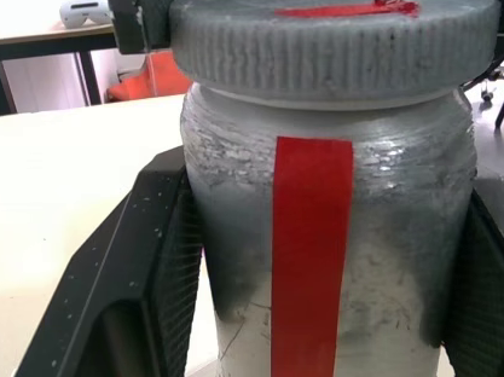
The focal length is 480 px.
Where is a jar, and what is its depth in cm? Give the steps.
Pixel: (323, 284)
Endpoints: (193, 192), (470, 192)
Span in pixels = 470 − 193 = 277 px
True span ≈ 4.2 cm
Distance from the camera = focal length × true span ÷ span in pixels = 480 × 4.2 ÷ 277 = 7.3 cm
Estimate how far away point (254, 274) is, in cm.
7.0
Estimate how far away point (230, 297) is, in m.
0.076
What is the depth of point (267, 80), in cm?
5.8
